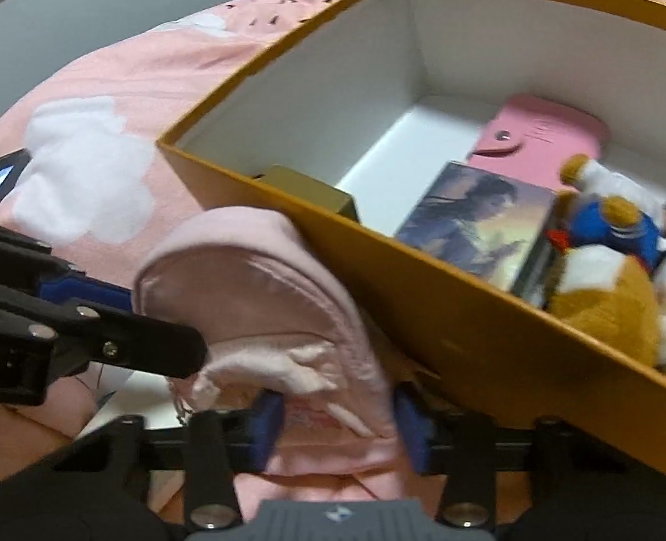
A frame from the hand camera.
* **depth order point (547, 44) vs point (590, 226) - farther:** Point (547, 44).
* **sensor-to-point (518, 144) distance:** 23.9 cm.
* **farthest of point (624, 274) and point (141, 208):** Point (141, 208).
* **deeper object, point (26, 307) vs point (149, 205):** Point (149, 205).
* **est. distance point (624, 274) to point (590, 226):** 3.7 cm.
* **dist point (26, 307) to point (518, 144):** 25.7 cm.
